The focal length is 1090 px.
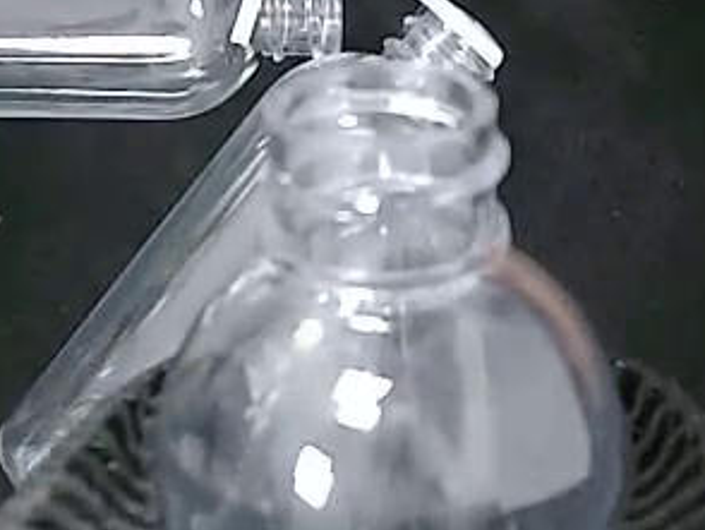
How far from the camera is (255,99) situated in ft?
0.723

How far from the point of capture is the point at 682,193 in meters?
0.219

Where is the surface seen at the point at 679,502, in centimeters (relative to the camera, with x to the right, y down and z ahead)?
(3.1, 2.3, 10.3)

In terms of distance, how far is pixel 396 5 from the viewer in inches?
8.65

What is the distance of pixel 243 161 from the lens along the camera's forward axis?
21.2 centimetres

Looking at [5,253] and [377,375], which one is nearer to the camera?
[377,375]

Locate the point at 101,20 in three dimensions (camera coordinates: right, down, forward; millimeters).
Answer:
(-45, -44, 197)

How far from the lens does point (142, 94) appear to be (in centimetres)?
20.6

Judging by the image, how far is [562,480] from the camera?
105 mm

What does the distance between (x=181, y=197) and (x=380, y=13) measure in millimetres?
55

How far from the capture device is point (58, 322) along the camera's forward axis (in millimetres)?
225

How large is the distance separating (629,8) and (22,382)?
0.473 ft

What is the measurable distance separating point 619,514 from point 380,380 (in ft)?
0.089

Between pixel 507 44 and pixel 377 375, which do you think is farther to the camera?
pixel 507 44

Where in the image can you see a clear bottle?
(389, 291)

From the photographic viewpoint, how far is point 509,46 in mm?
218

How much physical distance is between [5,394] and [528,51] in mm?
126
